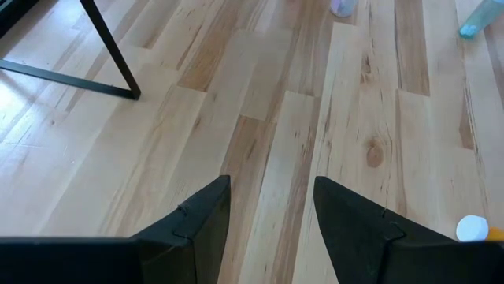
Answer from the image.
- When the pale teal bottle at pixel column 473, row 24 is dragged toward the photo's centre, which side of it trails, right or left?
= right
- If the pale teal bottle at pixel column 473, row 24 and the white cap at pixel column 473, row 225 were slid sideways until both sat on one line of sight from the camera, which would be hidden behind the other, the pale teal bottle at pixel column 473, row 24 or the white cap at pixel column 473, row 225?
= the pale teal bottle
